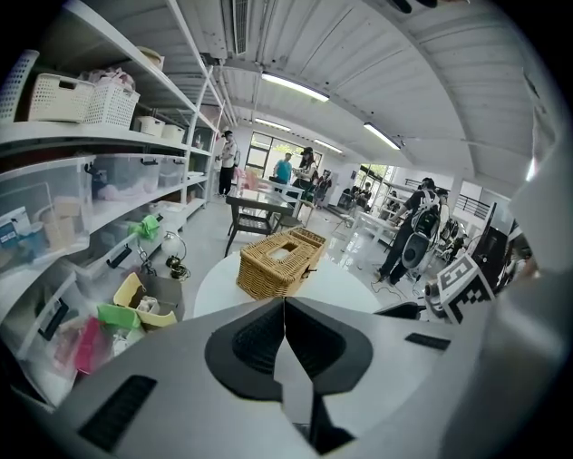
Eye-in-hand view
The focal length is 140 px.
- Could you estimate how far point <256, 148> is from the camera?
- about 4.71 m
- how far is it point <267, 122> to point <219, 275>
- about 4.99 m
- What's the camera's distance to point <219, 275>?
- about 0.31 m
